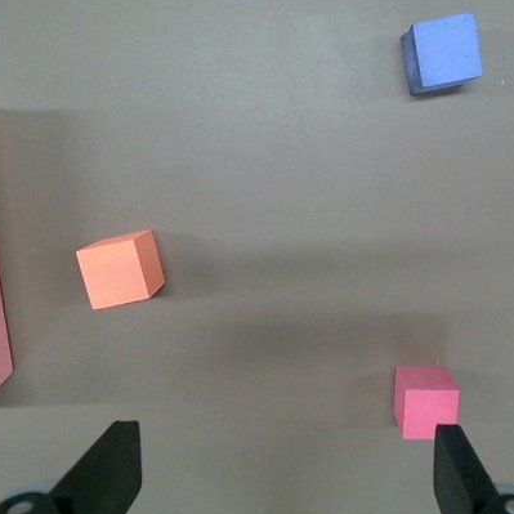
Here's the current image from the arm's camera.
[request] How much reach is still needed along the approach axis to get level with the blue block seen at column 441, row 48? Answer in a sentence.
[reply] The axial distance from the jaws to the blue block seen at column 441, row 48 is 32.0 centimeters.
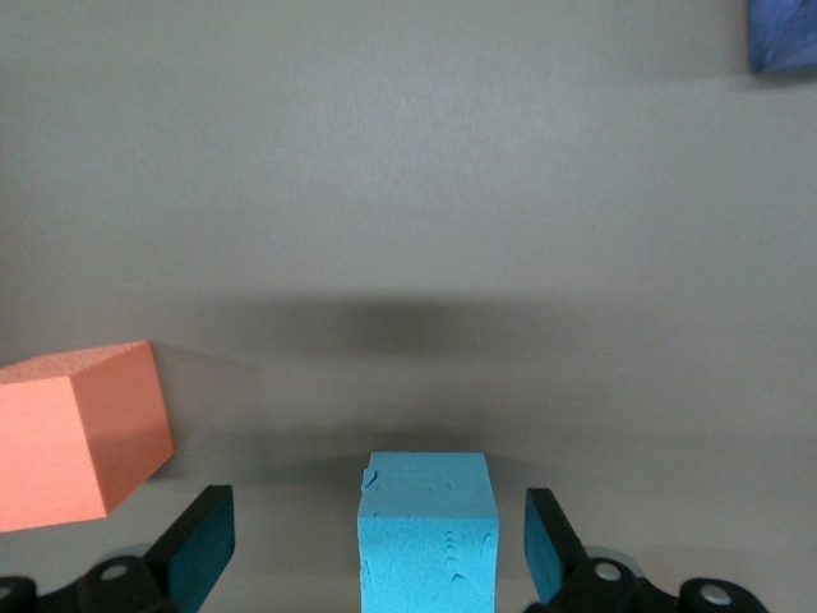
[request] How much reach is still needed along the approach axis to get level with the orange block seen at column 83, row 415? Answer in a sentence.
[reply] The axial distance from the jaws to the orange block seen at column 83, row 415 is 3.6 centimeters.
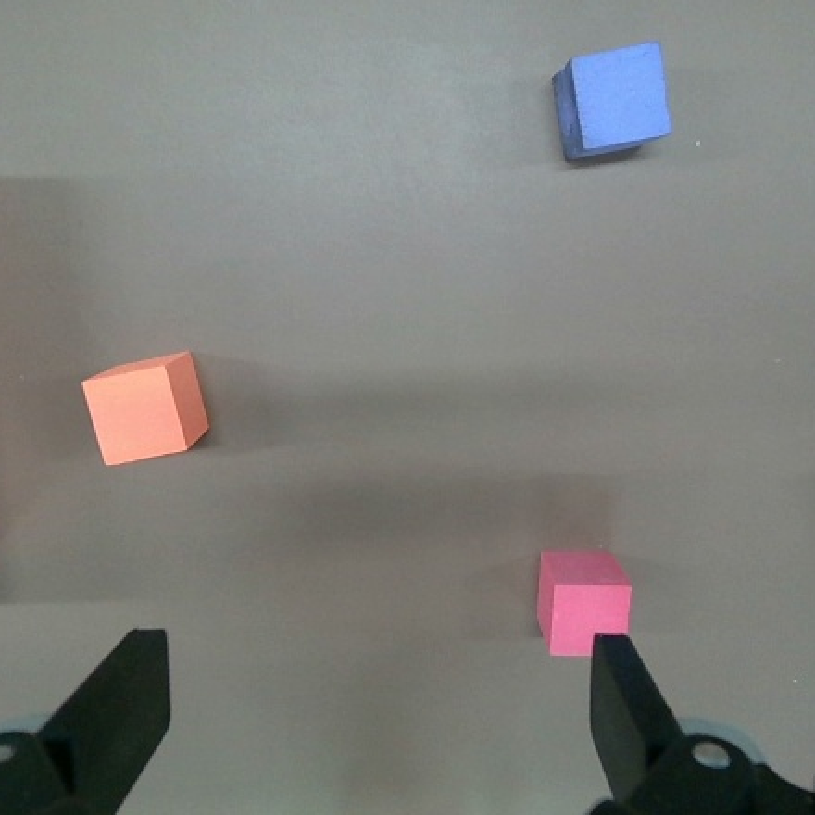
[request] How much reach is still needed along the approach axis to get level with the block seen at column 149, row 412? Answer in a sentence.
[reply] The axial distance from the jaws to the block seen at column 149, row 412 is 33.3 centimeters.
